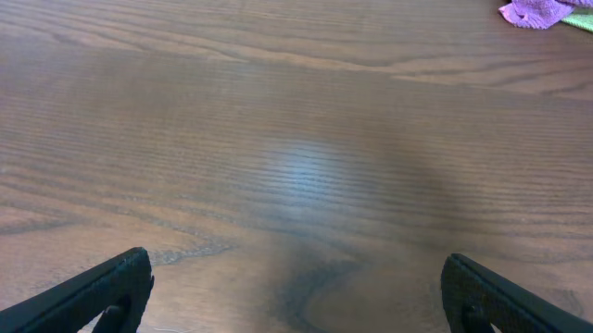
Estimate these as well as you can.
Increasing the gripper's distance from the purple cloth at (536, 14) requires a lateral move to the left.
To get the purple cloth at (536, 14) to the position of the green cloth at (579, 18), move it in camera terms 49mm right, 5mm down and 3mm forward.
